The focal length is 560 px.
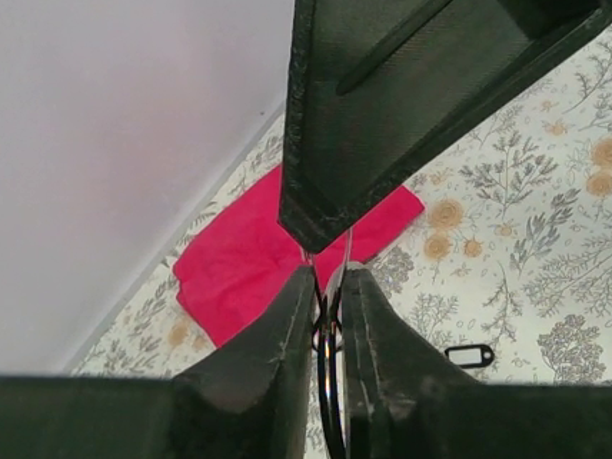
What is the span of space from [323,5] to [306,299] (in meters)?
0.061

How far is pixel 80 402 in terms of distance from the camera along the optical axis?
1.33 inches

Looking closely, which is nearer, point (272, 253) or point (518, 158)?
point (518, 158)

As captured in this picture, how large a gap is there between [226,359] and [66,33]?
2.125 ft

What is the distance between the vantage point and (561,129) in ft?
1.958

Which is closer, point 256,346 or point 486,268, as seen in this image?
point 256,346

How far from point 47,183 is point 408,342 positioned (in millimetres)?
671

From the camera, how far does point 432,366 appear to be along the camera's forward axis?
8.0 centimetres

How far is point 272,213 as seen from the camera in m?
0.704

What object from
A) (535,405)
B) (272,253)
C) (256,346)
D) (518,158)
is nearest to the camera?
(535,405)

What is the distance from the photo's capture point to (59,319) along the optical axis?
2.455ft

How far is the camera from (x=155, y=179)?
77.2cm

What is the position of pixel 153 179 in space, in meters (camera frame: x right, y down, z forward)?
(-0.207, -0.069, 0.770)

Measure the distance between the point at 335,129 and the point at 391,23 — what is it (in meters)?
0.025

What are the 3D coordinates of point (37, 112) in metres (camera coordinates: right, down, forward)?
(-0.303, -0.133, 0.639)

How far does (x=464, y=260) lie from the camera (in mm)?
567

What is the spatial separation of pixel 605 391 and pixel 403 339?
6.1 centimetres

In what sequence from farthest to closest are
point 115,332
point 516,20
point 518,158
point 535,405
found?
point 115,332, point 518,158, point 516,20, point 535,405

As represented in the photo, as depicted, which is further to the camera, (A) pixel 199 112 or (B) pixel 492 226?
(A) pixel 199 112

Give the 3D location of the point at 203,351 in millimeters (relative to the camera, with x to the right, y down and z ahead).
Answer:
(-119, 142, 663)

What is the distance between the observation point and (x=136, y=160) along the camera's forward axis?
743mm

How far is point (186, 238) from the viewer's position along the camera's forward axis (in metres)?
0.787

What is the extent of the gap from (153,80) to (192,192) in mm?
173
